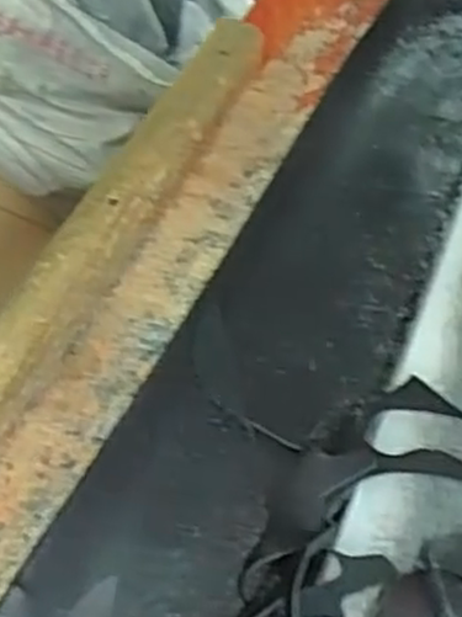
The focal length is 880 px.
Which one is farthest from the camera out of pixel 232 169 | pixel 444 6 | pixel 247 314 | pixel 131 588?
pixel 444 6

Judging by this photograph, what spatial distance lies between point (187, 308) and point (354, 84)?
0.962 ft

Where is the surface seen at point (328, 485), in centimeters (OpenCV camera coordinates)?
(5.5, 10.1, 52.3)

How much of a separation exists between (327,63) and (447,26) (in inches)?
6.12

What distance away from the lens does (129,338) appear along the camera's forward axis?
57.2 cm

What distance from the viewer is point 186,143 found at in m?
0.647

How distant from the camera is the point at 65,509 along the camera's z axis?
0.495 metres

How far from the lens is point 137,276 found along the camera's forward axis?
1.968 feet

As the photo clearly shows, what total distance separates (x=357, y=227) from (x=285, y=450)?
0.198 meters

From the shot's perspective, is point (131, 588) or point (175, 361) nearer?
point (131, 588)

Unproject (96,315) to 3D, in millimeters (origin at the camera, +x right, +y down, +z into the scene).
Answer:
(-89, 5, 578)

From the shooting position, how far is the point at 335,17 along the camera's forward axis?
0.811 meters

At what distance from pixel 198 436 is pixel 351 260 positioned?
0.623 feet

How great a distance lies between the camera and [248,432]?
559mm

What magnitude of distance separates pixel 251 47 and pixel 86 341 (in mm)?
300

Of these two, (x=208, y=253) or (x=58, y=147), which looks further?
(x=58, y=147)

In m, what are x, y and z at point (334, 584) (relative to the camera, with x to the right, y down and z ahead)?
(0.053, 0.143, 0.480)

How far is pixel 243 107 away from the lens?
0.721m

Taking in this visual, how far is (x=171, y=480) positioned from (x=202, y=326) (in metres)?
0.109

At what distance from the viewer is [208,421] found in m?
0.556

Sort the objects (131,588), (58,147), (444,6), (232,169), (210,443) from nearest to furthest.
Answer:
(131,588)
(210,443)
(232,169)
(444,6)
(58,147)

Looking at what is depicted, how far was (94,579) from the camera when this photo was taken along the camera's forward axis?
478 mm

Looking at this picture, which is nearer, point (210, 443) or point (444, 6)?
point (210, 443)
